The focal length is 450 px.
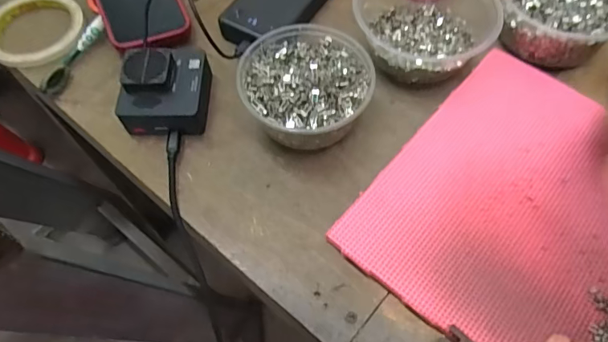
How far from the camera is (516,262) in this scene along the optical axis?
0.345 m

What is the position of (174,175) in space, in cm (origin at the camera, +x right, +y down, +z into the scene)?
(-11.3, 0.4, 40.7)

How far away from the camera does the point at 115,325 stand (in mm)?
679

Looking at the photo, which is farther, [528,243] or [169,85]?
[169,85]

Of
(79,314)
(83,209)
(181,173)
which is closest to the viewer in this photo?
(181,173)

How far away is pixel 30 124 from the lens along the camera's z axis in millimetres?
1332

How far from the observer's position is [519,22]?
428 millimetres

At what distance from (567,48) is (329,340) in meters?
0.344

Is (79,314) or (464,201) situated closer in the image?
(464,201)

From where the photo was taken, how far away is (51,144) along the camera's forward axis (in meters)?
1.287

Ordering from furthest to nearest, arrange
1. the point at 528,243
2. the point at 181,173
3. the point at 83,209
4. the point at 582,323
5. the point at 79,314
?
the point at 83,209 > the point at 79,314 > the point at 181,173 > the point at 528,243 > the point at 582,323

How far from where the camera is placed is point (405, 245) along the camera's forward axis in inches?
13.96

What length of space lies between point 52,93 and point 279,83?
229mm

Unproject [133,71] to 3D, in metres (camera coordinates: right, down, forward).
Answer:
(-0.149, -0.088, 0.410)

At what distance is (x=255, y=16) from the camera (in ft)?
1.549

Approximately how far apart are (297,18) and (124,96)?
19.0 cm

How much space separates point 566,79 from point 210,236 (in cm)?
38.6

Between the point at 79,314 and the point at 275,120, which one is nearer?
the point at 275,120

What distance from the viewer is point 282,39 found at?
16.32 inches

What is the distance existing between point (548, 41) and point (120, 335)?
2.285 feet

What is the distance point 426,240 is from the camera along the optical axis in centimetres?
35.5

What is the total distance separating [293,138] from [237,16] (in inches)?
6.43

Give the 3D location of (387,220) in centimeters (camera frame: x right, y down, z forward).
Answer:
(6.8, 4.0, 36.4)
